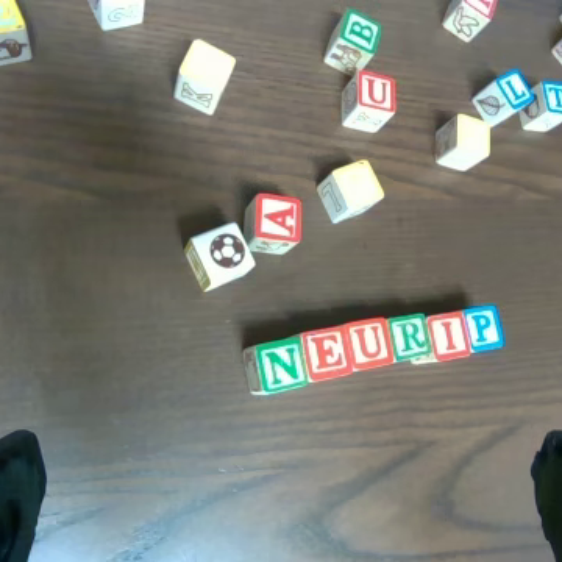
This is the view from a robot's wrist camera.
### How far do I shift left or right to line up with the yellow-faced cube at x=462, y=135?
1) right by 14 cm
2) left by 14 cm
1)

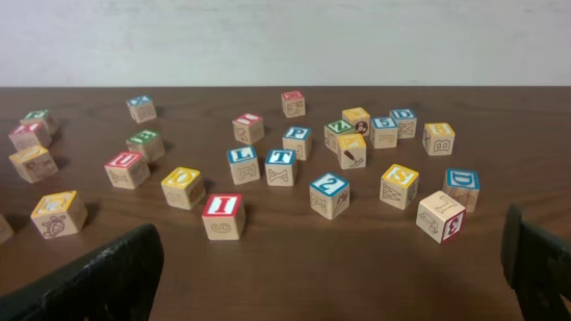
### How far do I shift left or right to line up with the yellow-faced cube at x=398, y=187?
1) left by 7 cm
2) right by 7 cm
2)

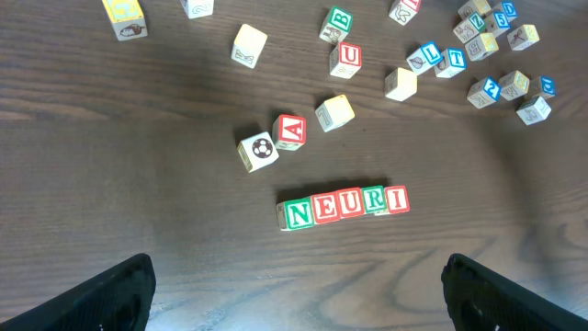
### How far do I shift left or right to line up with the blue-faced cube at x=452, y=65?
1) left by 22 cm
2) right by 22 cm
2)

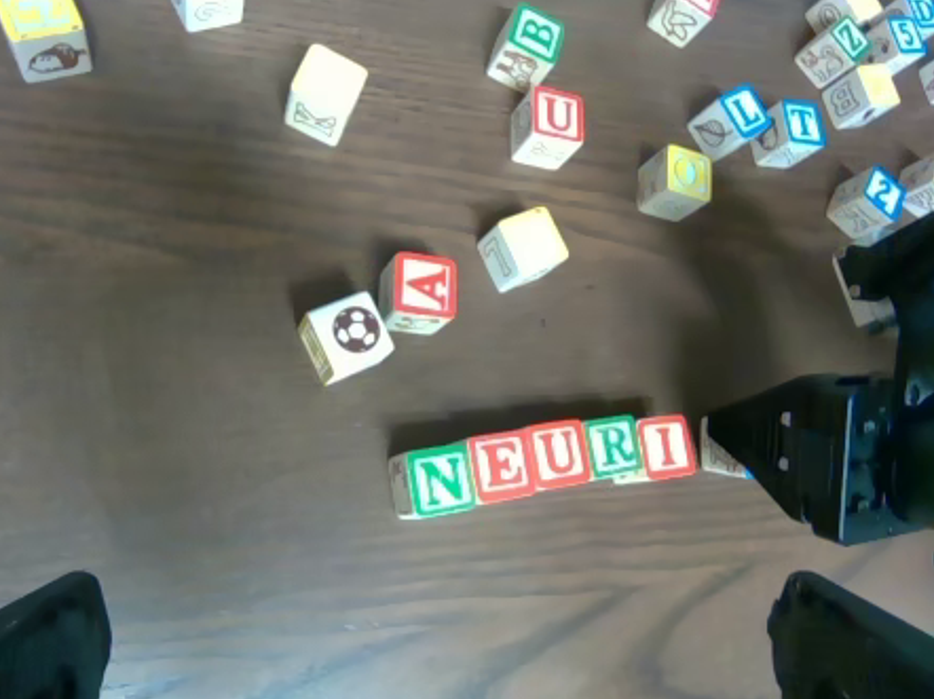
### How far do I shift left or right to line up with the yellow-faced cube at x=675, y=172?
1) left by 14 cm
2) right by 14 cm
2)

